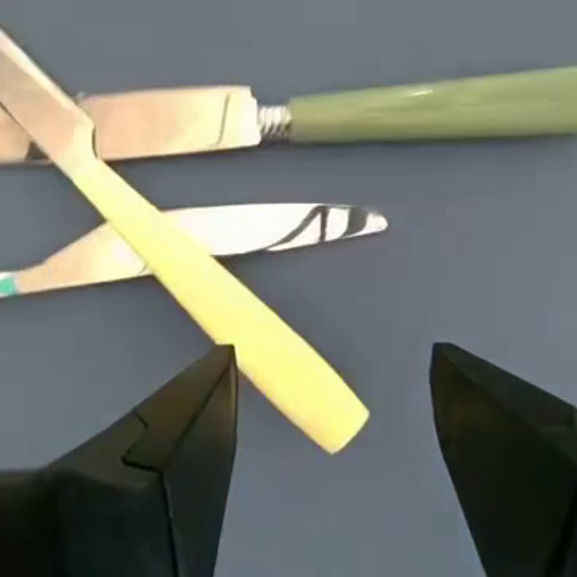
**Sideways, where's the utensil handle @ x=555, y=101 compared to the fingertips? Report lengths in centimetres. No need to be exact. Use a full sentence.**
The off-center distance of the utensil handle @ x=555, y=101 from the gripper centerline is 8cm to the right.

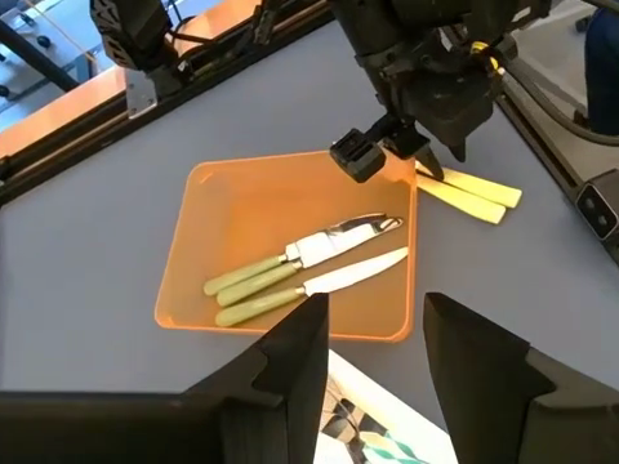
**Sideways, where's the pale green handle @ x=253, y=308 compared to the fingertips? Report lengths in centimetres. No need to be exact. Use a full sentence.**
The off-center distance of the pale green handle @ x=253, y=308 from the gripper centerline is 10cm to the left.

